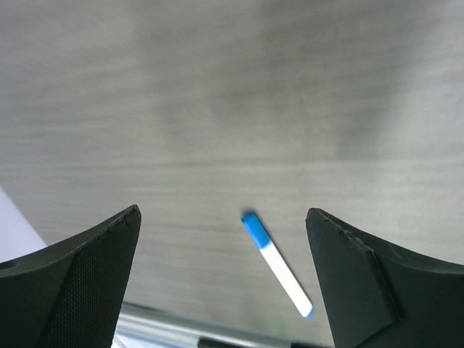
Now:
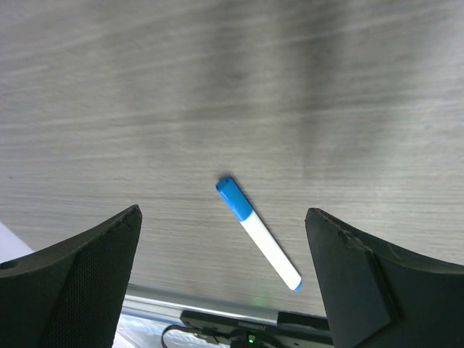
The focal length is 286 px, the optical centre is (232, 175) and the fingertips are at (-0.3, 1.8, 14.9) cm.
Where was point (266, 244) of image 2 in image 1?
[281, 272]
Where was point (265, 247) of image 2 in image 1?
[280, 274]
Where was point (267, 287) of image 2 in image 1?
[281, 314]
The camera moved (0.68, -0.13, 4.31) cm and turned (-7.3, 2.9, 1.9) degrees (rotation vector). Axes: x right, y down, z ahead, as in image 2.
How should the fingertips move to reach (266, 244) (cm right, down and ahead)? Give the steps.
Match in image 1: (281, 272)
Lens distortion: small
With the camera's turn undone = (281, 272) rotated by (7.3, -2.9, -1.9) degrees = (267, 231)
Parallax in y = 231 - 244 = -13 px
Pixels from centre = 231 - 175 = 56 px
Depth = (focal length * move down - pixels from centre * move ahead) / parallax = (286 * (-0.13) - 56 * 4.31) / (-13) = (-37.18 - 241.36) / (-13) = -278.54 / (-13) = 21.4 cm
Right of the camera = (x - centre x) * depth / focal length = (266 - 232) * 21.4 / 286 = 2.5 cm
Down from the camera = (y - centre y) * depth / focal length = (244 - 175) * 21.4 / 286 = 5.2 cm
Offset = (right, down, depth) - fingertips = (2.5, 5.2, 21.4) - (-0.3, 1.8, 14.9) = (2.8, 3.4, 6.5) cm
Between the fingers? no
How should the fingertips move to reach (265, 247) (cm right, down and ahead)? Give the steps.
Match in image 1: (280, 274)
Lens distortion: small
With the camera's turn undone = (280, 274) rotated by (7.3, -2.9, -1.9) degrees = (266, 233)
Parallax in y = 233 - 247 = -14 px
Pixels from centre = 233 - 175 = 58 px
Depth = (focal length * move down - pixels from centre * move ahead) / parallax = (286 * (-0.13) - 58 * 4.31) / (-14) = (-37.18 - 249.98) / (-14) = -287.16 / (-14) = 20.5 cm
Right of the camera = (x - centre x) * depth / focal length = (265 - 232) * 20.5 / 286 = 2.4 cm
Down from the camera = (y - centre y) * depth / focal length = (247 - 175) * 20.5 / 286 = 5.2 cm
Offset = (right, down, depth) - fingertips = (2.4, 5.2, 20.5) - (-0.3, 1.8, 14.9) = (2.7, 3.4, 5.6) cm
Between the fingers? no
